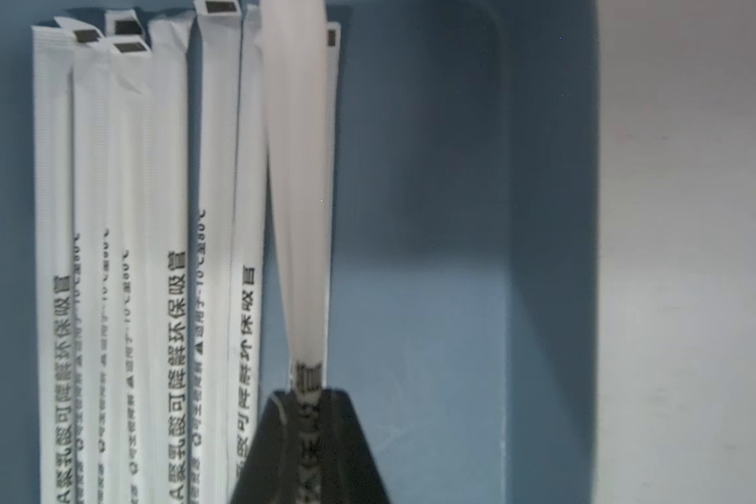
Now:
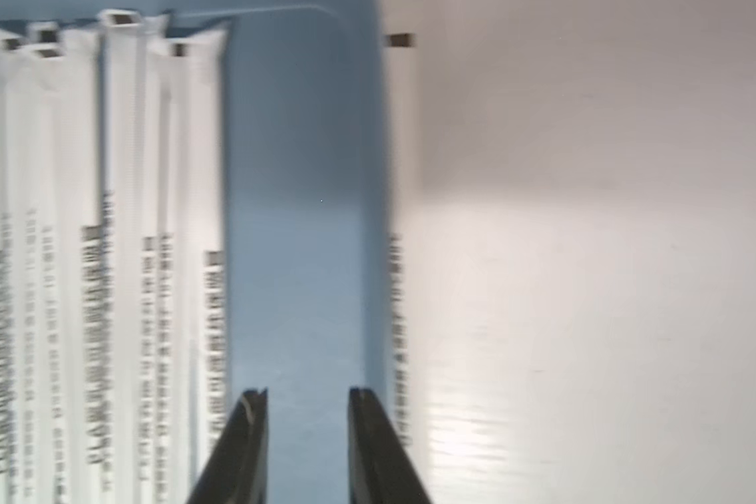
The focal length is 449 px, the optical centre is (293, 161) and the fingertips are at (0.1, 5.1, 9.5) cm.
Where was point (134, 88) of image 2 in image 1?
[234, 89]
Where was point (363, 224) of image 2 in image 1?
[509, 280]
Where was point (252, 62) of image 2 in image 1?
[368, 67]
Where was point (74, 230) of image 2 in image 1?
[157, 257]
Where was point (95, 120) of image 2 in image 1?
[185, 127]
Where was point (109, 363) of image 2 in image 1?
[197, 414]
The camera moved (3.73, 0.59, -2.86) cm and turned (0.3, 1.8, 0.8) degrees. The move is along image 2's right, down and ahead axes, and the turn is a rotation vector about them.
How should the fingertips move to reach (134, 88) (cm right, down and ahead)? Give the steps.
Same point in image 1: (234, 89)
Lens distortion: small
Corrected for the turn = (234, 89) rotated by (-0.3, -1.8, -0.8) degrees = (219, 92)
Parallax in x = 219 − 134 = 85 px
Pixels from centre = 219 − 293 = -74 px
Depth = (focal length × move right − pixels from centre × move ahead) / parallax = (449 × 3.73 − (-74) × (-2.86)) / 85 = (1674.77 − 211.64) / 85 = 1463.13 / 85 = 17.2 cm
Right of the camera ≈ -6.1 cm
Down from the camera ≈ -2.6 cm
From the fingertips = (right, down, depth) − fingertips = (-6.1, -2.6, 17.2) − (0.1, 5.1, 9.5) = (-6.2, -7.7, 7.7) cm
If I closed now, would that point be between the fingertips? no
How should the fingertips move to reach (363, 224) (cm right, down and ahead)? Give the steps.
Same point in image 1: (509, 280)
Lens distortion: small
Corrected for the turn = (509, 280) rotated by (-0.3, -1.8, -0.8) degrees = (494, 278)
Parallax in x = 494 − 363 = 131 px
Pixels from centre = 494 − 293 = 201 px
Depth = (focal length × move right − pixels from centre × move ahead) / parallax = (449 × 3.73 − 201 × (-2.86)) / 131 = (1674.77 − (-574.86)) / 131 = 2249.63 / 131 = 17.2 cm
Right of the camera ≈ 2.6 cm
Down from the camera ≈ 2.2 cm
From the fingertips = (right, down, depth) − fingertips = (2.6, 2.2, 17.2) − (0.1, 5.1, 9.5) = (2.5, -2.9, 7.7) cm
If I closed now, would that point be between the fingertips? no
